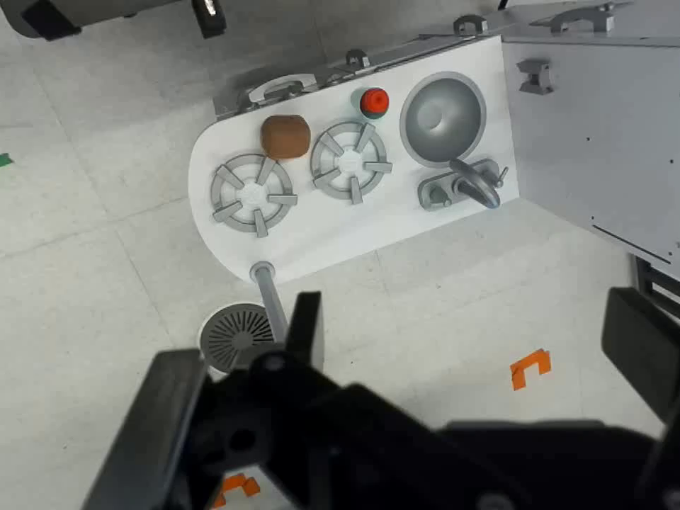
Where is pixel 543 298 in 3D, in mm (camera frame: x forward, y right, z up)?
(1628, 654, -140)

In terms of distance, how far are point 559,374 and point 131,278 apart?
4.594 feet

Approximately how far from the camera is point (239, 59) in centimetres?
118.6

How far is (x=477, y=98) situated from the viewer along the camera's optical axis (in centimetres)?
88.4

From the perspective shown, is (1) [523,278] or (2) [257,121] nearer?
(2) [257,121]

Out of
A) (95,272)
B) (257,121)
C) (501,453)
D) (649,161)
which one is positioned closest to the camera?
(501,453)

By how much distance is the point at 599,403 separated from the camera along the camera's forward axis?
73.76 inches

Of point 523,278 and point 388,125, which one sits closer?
point 388,125

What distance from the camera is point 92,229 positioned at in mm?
1254

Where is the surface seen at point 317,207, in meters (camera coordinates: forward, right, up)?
(0.899, -0.037, 0.083)

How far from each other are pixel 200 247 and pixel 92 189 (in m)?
0.271

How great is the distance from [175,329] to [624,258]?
1398 mm

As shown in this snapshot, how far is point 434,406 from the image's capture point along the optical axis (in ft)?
5.552

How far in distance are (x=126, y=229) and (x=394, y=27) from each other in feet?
2.612

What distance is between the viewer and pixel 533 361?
5.629ft

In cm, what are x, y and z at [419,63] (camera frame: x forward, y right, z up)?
(84.7, 13.1, 31.5)

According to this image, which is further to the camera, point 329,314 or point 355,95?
point 329,314

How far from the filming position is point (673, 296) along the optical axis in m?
1.660

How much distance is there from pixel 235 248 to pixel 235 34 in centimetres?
55.1

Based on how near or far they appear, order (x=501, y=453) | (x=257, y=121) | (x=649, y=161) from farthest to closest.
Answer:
(x=257, y=121)
(x=649, y=161)
(x=501, y=453)

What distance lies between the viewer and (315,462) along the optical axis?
0.323ft

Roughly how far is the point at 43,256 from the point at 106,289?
153 millimetres

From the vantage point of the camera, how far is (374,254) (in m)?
1.439
